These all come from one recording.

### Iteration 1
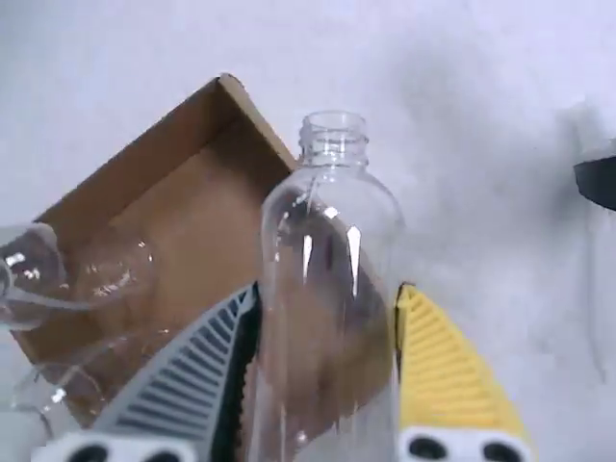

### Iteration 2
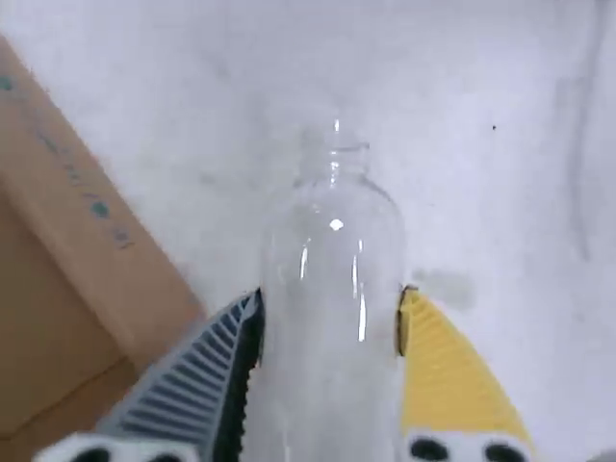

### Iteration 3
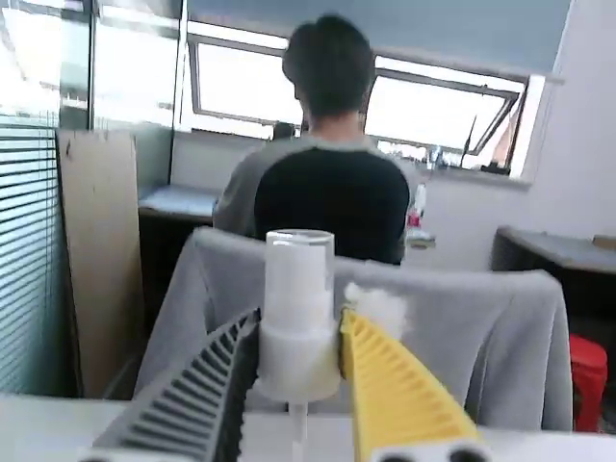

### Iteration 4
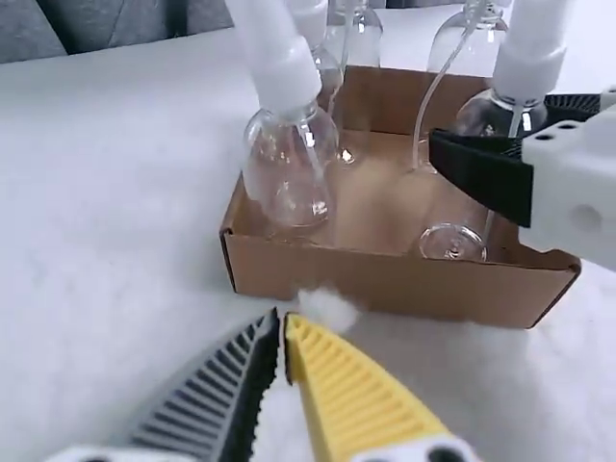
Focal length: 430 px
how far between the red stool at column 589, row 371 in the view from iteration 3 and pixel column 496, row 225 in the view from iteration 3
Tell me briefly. approx 830mm
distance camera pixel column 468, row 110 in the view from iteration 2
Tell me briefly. Close to 166mm.
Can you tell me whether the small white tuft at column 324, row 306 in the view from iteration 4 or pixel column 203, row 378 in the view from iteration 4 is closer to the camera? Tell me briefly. Closer: pixel column 203, row 378 in the view from iteration 4
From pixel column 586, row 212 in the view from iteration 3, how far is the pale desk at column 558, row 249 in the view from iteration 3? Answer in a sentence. It comes to 451mm.
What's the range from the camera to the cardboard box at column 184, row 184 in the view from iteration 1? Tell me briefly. 262mm or so.
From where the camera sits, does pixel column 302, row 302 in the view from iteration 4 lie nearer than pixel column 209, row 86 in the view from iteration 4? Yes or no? Yes.
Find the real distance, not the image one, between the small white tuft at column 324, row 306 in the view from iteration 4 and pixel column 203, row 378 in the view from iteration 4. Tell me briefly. roughly 124mm
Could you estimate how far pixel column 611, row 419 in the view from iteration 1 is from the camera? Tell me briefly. About 232mm.
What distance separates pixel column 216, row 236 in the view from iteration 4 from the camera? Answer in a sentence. I'd estimate 258mm.
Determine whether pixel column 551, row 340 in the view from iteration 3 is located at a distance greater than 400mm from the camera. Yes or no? Yes.
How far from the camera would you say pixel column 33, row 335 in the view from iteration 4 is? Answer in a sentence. It's 215mm away.
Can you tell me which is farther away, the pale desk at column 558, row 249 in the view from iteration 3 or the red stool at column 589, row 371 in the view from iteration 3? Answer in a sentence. The pale desk is further.
